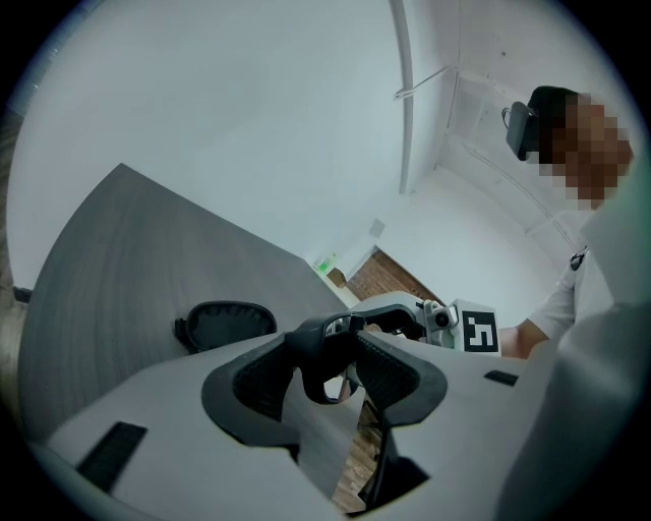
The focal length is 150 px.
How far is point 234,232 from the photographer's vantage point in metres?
0.560

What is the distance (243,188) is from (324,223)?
2.098 feet

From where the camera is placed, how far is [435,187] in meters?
1.618

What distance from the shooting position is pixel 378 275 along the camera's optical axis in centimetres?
182.8

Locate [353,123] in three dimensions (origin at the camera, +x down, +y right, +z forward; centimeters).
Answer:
(-71.5, 15.7, 64.5)

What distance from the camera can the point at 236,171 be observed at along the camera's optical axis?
0.483m

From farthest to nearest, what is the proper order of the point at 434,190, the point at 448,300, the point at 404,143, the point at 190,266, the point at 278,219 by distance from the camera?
1. the point at 434,190
2. the point at 448,300
3. the point at 404,143
4. the point at 278,219
5. the point at 190,266

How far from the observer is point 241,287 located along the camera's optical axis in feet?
1.125

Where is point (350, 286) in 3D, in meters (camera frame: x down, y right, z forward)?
(0.341, 0.344, 1.935)

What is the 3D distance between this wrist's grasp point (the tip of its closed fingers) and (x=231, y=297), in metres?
0.266

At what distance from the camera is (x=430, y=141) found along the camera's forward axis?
45.88 inches

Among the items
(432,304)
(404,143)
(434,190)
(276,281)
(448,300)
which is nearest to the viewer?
(432,304)

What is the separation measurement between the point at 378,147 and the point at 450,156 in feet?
4.825

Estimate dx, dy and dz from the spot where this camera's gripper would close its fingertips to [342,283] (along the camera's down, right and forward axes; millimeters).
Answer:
(154, 157, 1225)

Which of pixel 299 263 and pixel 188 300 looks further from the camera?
pixel 299 263

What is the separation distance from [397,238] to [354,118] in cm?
135.6

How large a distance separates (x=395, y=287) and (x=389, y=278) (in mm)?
132

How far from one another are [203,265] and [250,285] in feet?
0.424

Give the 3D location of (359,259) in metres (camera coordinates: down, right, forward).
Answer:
(0.002, 0.427, 1.794)

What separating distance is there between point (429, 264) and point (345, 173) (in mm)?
1340

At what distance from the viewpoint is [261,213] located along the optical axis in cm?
69.0

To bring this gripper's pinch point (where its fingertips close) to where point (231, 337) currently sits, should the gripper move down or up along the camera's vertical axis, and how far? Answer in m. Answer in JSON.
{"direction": "down", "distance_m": 0.058}

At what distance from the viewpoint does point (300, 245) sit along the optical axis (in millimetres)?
1077

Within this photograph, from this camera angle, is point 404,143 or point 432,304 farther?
point 404,143

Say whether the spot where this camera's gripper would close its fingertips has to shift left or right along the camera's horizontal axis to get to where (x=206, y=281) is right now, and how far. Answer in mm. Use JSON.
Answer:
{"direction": "left", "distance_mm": 237}

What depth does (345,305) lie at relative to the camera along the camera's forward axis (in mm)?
1008
